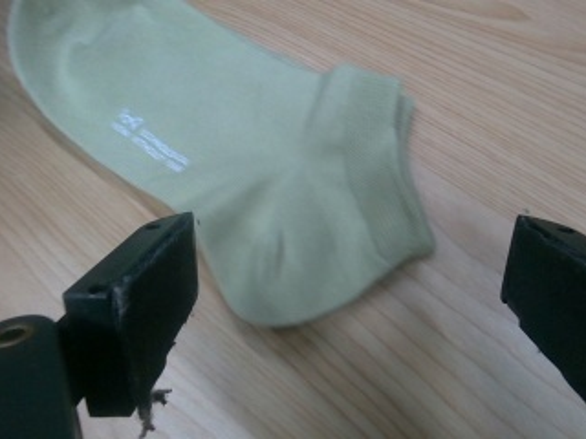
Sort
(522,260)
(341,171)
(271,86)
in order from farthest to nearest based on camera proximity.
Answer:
(271,86) > (341,171) > (522,260)

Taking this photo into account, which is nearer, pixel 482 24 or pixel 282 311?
pixel 282 311

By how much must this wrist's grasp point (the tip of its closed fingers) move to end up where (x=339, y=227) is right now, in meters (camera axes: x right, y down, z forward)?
(0.002, -0.004, 0.024)

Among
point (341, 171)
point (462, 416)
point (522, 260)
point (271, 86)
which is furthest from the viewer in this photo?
point (271, 86)

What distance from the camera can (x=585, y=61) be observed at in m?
0.161

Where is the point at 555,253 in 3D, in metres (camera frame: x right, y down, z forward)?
(0.052, 0.007, 0.075)

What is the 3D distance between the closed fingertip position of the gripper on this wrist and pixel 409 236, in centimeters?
3.3

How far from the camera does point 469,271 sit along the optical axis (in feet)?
0.427

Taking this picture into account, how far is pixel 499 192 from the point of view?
0.461ft

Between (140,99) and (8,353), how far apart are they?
0.132 metres

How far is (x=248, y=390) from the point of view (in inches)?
4.81

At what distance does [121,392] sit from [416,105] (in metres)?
0.143

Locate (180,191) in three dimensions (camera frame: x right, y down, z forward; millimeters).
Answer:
(-40, -10, 145)

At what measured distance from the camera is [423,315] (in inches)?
4.95

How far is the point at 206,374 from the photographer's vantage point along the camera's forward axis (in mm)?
126

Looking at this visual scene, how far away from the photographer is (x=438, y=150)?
0.150m

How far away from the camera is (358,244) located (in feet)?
0.440

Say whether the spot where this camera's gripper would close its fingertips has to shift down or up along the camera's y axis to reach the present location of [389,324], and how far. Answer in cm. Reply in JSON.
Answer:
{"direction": "down", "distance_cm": 2.7}

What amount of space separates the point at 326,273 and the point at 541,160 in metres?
0.092

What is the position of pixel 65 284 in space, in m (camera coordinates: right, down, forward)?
(-0.080, 0.023, 0.143)

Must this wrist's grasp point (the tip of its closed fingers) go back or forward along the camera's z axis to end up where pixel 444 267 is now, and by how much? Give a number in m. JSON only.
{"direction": "forward", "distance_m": 0.020}

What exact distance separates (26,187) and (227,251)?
9.2 centimetres

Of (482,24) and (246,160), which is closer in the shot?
(246,160)

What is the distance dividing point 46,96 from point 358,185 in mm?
135

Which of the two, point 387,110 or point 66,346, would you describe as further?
point 387,110

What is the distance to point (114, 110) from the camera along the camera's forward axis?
16.8 centimetres

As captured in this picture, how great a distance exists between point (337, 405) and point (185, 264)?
0.212 feet
